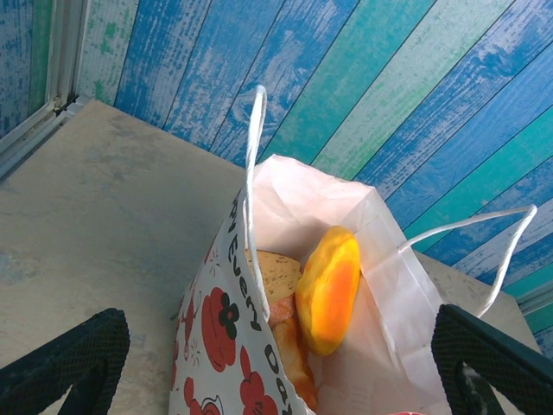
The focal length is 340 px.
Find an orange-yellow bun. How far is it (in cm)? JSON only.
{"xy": [329, 283], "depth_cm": 29.2}
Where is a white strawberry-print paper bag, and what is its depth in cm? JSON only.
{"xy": [227, 367], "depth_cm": 22.5}
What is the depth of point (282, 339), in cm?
29.9
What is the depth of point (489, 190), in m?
0.70
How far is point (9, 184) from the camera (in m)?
0.42
